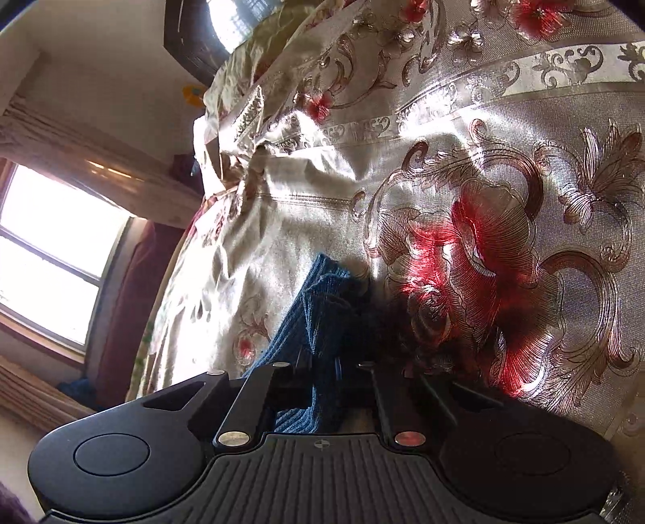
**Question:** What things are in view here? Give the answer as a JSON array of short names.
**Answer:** ["black gripper", "blue cloth", "shiny floral fabric", "window", "curtain", "wall"]

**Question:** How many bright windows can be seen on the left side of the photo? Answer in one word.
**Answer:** One

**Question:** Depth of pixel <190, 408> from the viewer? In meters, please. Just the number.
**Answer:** 0.06

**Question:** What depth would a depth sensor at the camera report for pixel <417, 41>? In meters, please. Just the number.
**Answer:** 0.13

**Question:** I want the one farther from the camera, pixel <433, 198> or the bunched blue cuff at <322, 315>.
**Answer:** pixel <433, 198>

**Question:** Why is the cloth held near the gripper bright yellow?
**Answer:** The cloth near the gripper is actually blue, not yellow.

